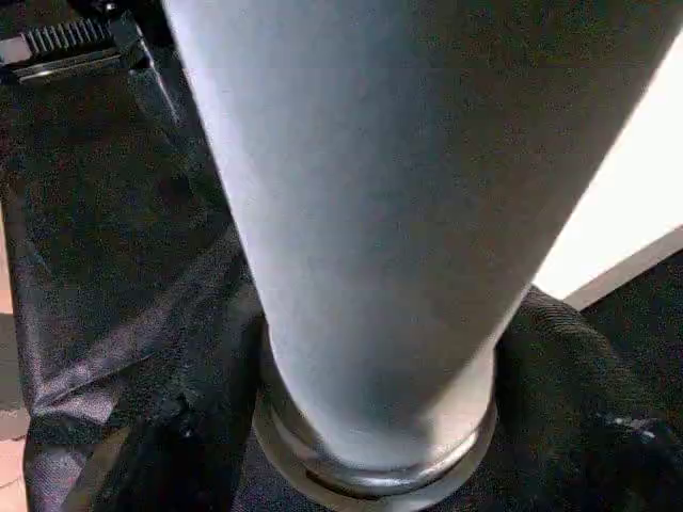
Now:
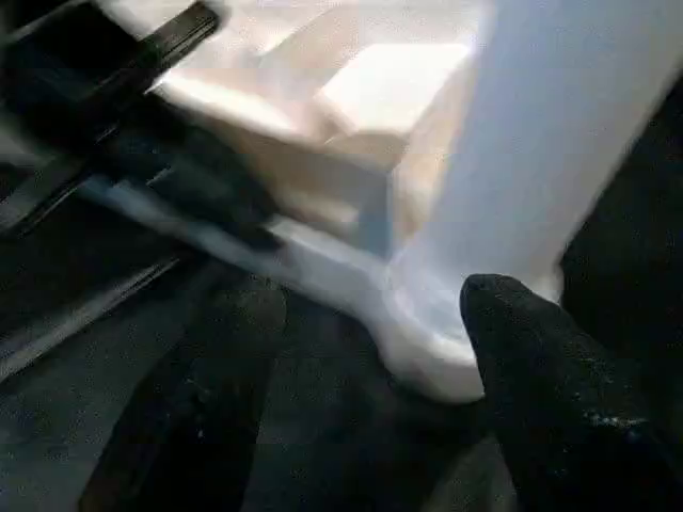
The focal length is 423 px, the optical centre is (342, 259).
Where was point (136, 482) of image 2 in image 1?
on the gripper
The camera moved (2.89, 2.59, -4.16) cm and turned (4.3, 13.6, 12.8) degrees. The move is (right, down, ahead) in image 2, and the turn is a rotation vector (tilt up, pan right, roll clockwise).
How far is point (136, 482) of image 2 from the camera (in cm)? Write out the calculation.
Same point in image 1: it moves with the camera, so can't triangulate
Depth by eye: about 5.8 cm
